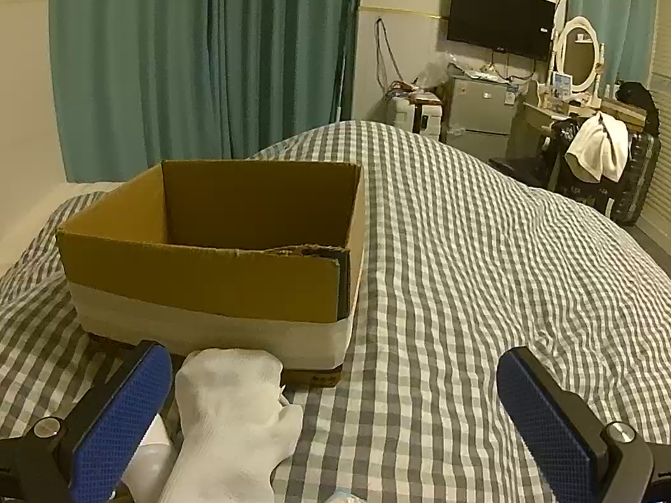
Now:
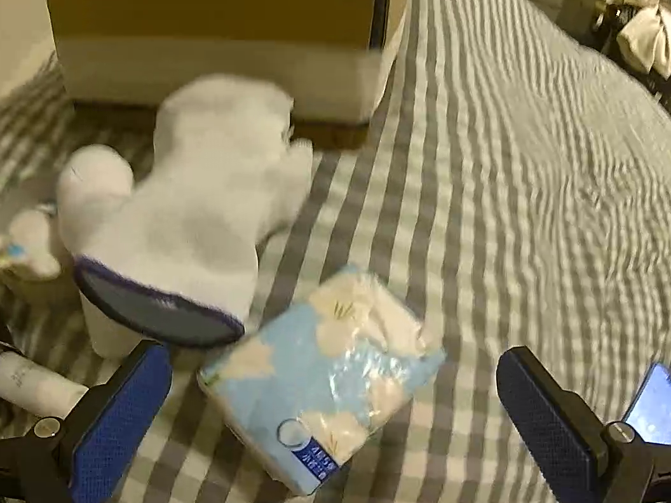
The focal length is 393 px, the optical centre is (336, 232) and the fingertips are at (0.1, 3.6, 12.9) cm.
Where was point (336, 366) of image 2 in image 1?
out of view
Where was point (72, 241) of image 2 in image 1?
[134, 486]
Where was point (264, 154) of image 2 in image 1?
[266, 418]
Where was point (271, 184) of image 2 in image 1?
[275, 440]
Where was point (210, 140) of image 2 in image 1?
[225, 410]
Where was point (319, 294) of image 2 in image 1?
out of view
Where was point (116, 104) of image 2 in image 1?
[128, 344]
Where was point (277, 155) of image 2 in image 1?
[276, 416]
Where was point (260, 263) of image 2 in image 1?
[274, 491]
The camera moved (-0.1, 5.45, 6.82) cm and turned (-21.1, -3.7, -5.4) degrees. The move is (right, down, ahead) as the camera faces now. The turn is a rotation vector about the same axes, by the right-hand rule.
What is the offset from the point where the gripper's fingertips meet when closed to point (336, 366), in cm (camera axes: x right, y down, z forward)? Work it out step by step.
Match in image 1: out of view, so can't triangulate
Depth by eye ≈ 12.4 cm
Right of the camera ≈ 0.0 cm
Down from the camera ≈ 4.4 cm
Offset = (right, down, depth) - fingertips = (0.0, 4.4, 12.4) - (0.1, 3.6, 12.9) = (-0.1, 0.8, -0.5) cm
Would the fingertips close on that exact spot? yes
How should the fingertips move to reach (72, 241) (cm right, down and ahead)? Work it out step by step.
Match in image 1: (134, 486)
Lens distortion: too large to triangulate
Depth by eye ≈ 13.5 cm
Right of the camera ≈ -10.8 cm
Down from the camera ≈ 0.4 cm
Offset = (right, down, depth) - fingertips = (-10.8, 0.4, 13.5) - (0.1, 3.6, 12.9) = (-10.9, -3.2, 0.6) cm
Would the fingertips close on that exact spot? no
